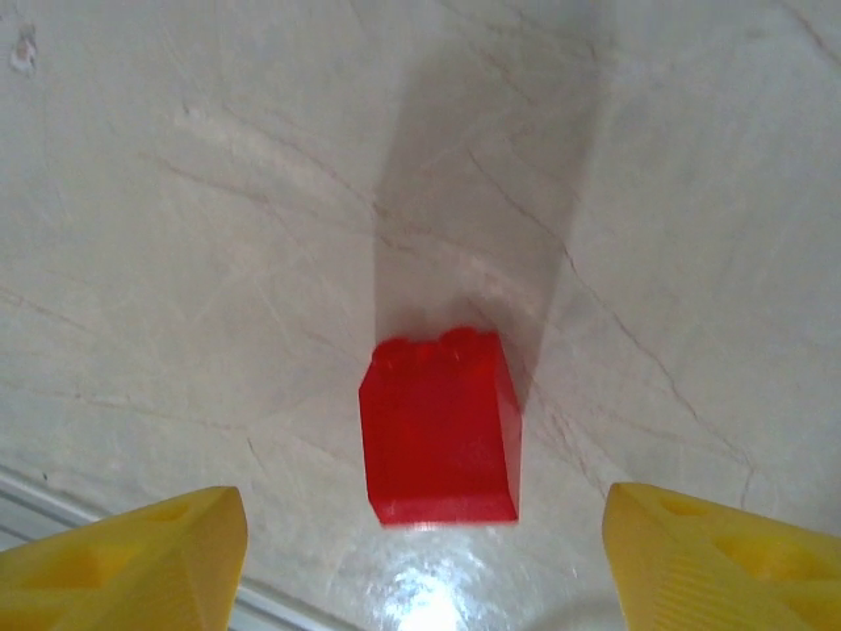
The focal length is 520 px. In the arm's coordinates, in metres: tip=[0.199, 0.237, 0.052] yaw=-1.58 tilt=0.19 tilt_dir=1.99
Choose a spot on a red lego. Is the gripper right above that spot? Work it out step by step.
Red lego: pixel (442, 426)
Where the gripper would land: (436, 443)
Offset right in the picture ≈ 0.001 m
Offset up in the picture ≈ 0.003 m
Picture right, in the arm's axes = (cos(yaw), sin(yaw)) = (cos(-1.58), sin(-1.58)) = (-0.009, -1.000)
Picture up, in the arm's axes = (-sin(yaw), cos(yaw)) = (1.000, -0.009)
Move = offset right × picture right + offset up × picture up = 0.001 × (-0.009, -1.000) + 0.003 × (1.000, -0.009) = (0.003, -0.001) m
Target = tip + move = (0.199, 0.237) + (0.003, -0.001) = (0.202, 0.236) m
Distance to move = √(0.003² + (-0.001)²) = 0.003 m
Lined up (within 0.02 m)? 0.003 < 0.02, so yes
